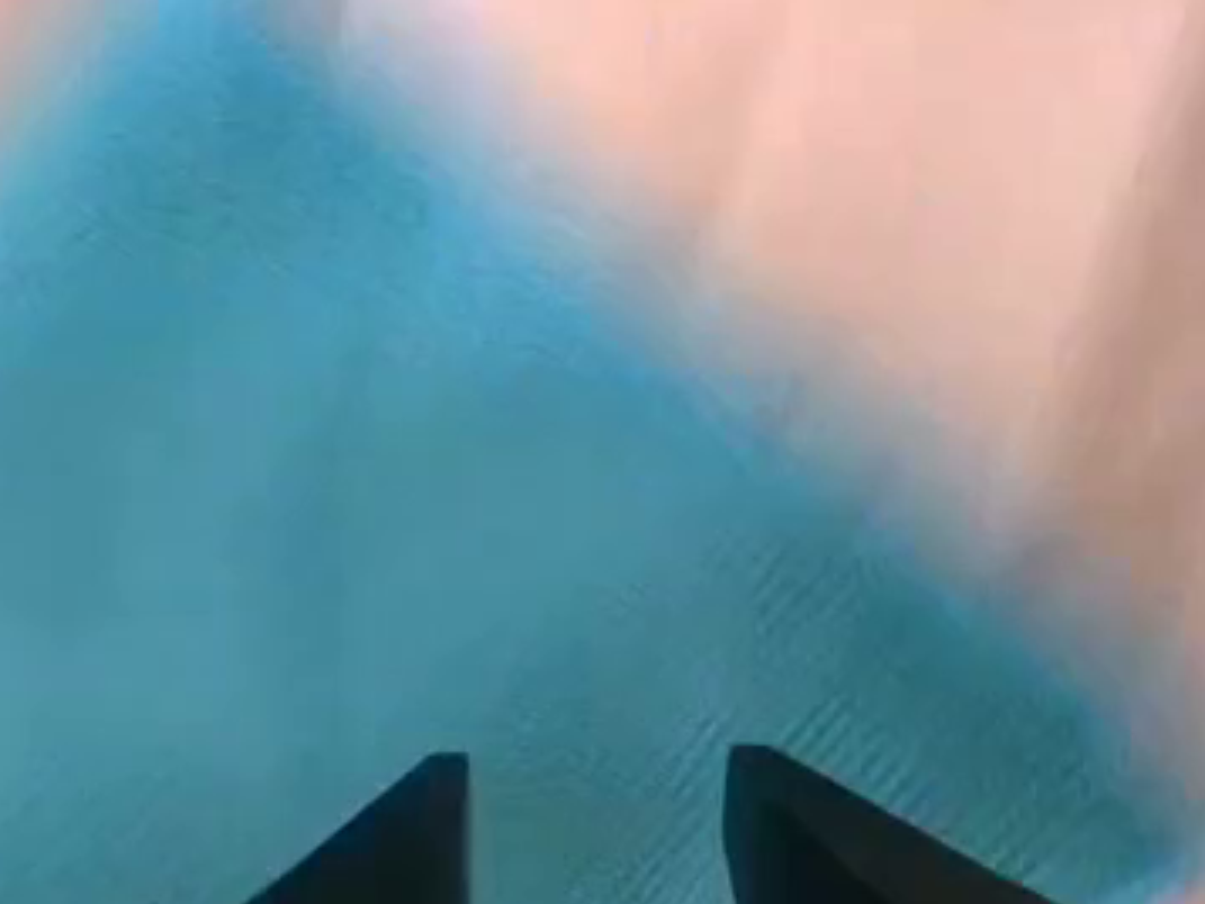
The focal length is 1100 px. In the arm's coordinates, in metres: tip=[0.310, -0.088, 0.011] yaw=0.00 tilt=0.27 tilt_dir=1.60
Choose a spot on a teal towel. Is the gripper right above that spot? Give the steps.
Teal towel: pixel (254, 511)
Going straight down, the gripper lands at: (584, 768)
Gap right in the image ≈ -0.036 m
Gap up in the image ≈ 0.028 m
Image right, in the arm's axes = (cos(yaw), sin(yaw)) = (cos(0.00), sin(0.00)) = (1.000, 0.000)
Image up, in the arm's axes = (-sin(yaw), cos(yaw)) = (0.000, 1.000)
Move = gap right × image right + gap up × image up = -0.036 × (1.000, 0.000) + 0.028 × (0.000, 1.000) = (-0.036, 0.028) m
Goal = tip + move = (0.310, -0.088) + (-0.036, 0.028) = (0.274, -0.060) m
Distance to move = √((-0.036)² + 0.028²) = 0.046 m
Lined up (within 0.02 m)? 0.046 ≥ 0.02, so no
